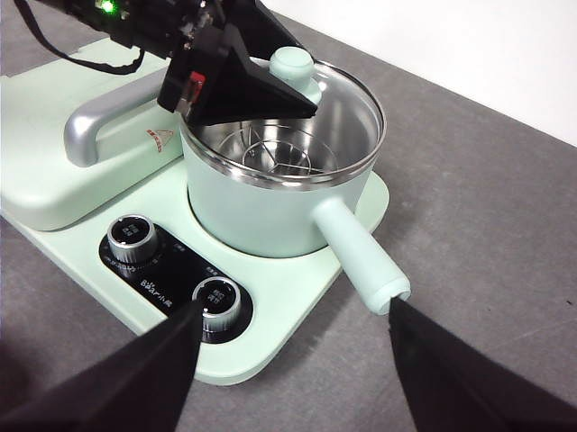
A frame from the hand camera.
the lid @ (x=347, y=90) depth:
0.34 m.
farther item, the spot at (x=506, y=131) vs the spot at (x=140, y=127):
The spot at (x=506, y=131).
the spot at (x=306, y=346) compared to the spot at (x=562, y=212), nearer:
The spot at (x=306, y=346).
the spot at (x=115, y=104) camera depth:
0.31 m.
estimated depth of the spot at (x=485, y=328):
0.38 m.
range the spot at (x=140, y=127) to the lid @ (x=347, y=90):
0.18 m.
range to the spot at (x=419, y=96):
0.63 m.
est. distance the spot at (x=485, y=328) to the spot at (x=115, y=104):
0.37 m.
